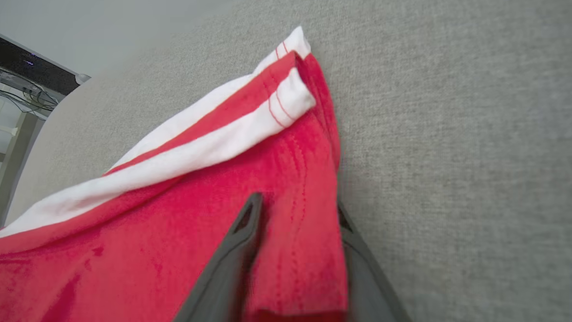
Input: Need the farther of the spot at pixel 43,5 and the spot at pixel 224,44 from the camera.
(A) the spot at pixel 43,5
(B) the spot at pixel 224,44
Output: A
Input: quick check: the spot at pixel 243,40 or the spot at pixel 92,52 closer to cam?
(A) the spot at pixel 243,40
(B) the spot at pixel 92,52
Output: A
Input: How far is the spot at pixel 87,3 from me, looking through this camera?
(A) 606 mm
(B) 963 mm
(C) 381 mm
Output: A
Input: The spot at pixel 55,2 — depth?
(A) 612 mm
(B) 158 mm
(C) 311 mm
Output: A
Input: Tell me the distance from the viewpoint to the spot at pixel 115,47.
(A) 192 mm
(B) 377 mm
(C) 737 mm
Output: C
Input: How much distance lies between the spot at pixel 87,3 and the spot at pixel 224,44, point to point?
(A) 1116 mm
(B) 1881 mm
(C) 662 mm
(D) 3172 mm
Output: C
Input: Between the spot at pixel 115,47 and the spot at pixel 243,40, what's the distance?
(A) 2028 mm
(B) 3310 mm
(C) 761 mm
(D) 1242 mm
Output: C
Input: What is the Euclidean distance between the spot at pixel 43,5 and the spot at pixel 92,52?
(A) 78 mm
(B) 41 mm
(C) 149 mm
(D) 22 mm
Output: C
